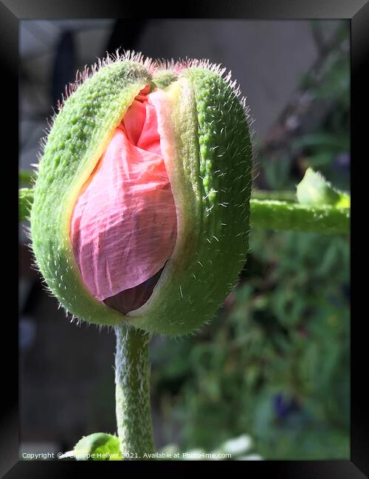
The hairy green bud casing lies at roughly 144 millimeters from the camera.
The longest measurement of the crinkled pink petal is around 29 millimeters.
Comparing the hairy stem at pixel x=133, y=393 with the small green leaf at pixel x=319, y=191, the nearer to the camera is the hairy stem.
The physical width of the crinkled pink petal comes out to 14 millimeters.
